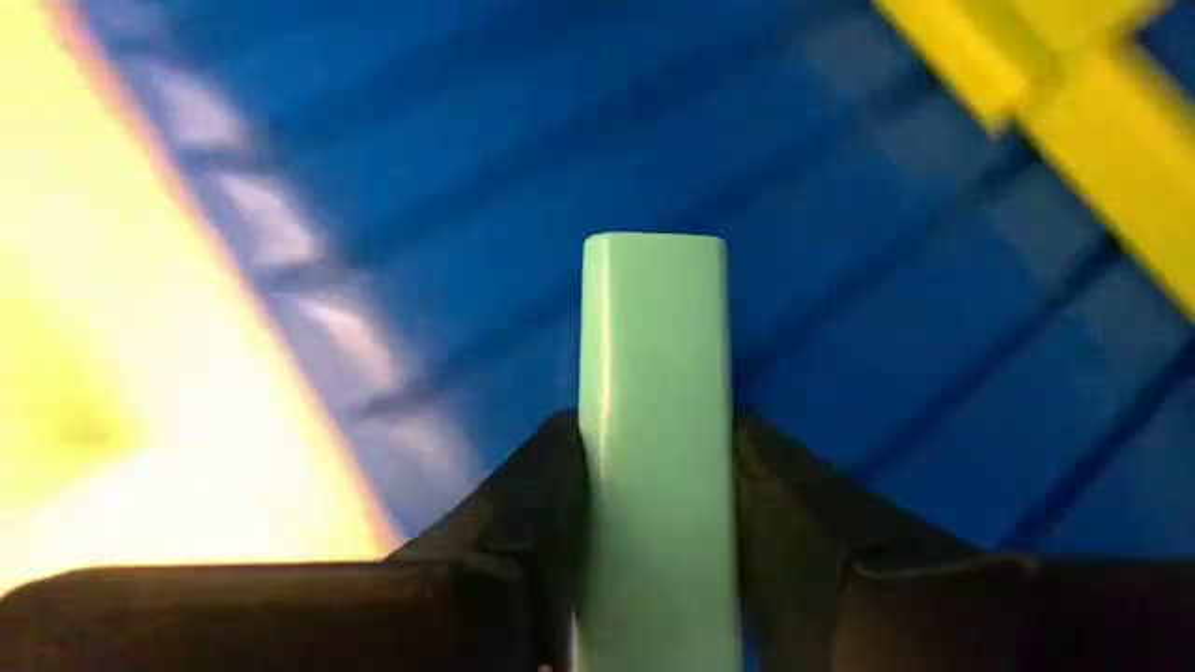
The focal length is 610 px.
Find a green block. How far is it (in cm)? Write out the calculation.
Location: (658, 615)
Opposite edges: (587, 452), (729, 452)
Apparent size = 729 - 587 = 142 px
True size: about 2.1 cm
Distance = focal length * true size / apparent size = 610 * 2.1 / 142 = 9.0 cm
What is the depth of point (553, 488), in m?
0.074
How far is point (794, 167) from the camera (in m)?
0.147
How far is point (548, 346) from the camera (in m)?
0.131
